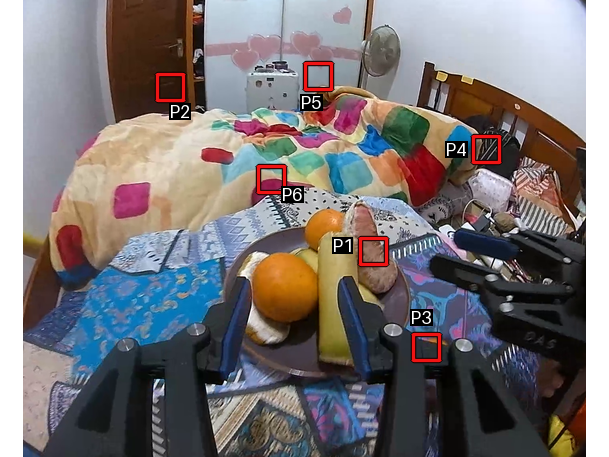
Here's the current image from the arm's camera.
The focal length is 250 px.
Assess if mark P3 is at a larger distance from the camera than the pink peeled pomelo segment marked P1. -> no
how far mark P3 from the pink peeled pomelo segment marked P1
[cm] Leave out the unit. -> 17.3
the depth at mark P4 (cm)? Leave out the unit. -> 83.4
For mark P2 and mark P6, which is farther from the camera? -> mark P2
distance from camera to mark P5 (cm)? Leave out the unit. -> 178.4
